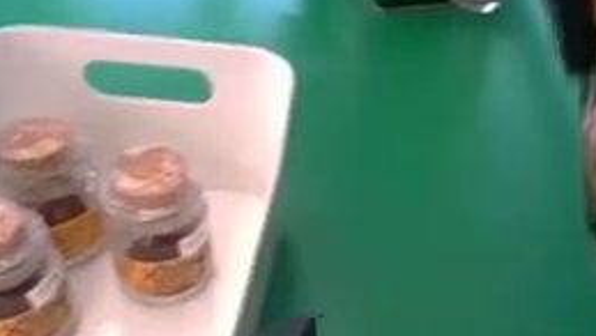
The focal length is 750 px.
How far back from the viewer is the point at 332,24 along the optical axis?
1.699ft

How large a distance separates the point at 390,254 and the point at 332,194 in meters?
0.051

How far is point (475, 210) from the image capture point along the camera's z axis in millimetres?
373

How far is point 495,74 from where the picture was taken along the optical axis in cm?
46.9

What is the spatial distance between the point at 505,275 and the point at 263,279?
114 millimetres

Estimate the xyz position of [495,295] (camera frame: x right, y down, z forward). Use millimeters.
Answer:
(90, 58, 329)

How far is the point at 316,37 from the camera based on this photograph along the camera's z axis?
0.504 meters

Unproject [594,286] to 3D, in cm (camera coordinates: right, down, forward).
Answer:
(13.9, 5.5, 33.0)

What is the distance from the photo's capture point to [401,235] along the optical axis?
360mm

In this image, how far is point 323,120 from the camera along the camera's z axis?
1.421 feet

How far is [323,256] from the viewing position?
0.351 metres

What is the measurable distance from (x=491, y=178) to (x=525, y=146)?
1.50 inches

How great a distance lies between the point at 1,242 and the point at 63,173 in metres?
0.050

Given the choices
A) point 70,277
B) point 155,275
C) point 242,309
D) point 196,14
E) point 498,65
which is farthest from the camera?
point 196,14

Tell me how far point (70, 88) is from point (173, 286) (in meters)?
0.107

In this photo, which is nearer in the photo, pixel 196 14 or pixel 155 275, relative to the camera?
pixel 155 275

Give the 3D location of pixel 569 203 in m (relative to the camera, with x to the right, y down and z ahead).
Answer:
(0.142, 0.018, 0.375)

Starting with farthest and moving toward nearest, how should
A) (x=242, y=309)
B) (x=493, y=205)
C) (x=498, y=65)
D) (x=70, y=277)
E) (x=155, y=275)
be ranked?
1. (x=498, y=65)
2. (x=493, y=205)
3. (x=70, y=277)
4. (x=155, y=275)
5. (x=242, y=309)

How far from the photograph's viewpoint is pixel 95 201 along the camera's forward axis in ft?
1.103

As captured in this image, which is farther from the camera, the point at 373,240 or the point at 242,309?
the point at 373,240

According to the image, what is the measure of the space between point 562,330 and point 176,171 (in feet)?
0.581

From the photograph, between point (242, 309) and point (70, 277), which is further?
point (70, 277)

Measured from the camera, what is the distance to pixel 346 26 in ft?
1.698
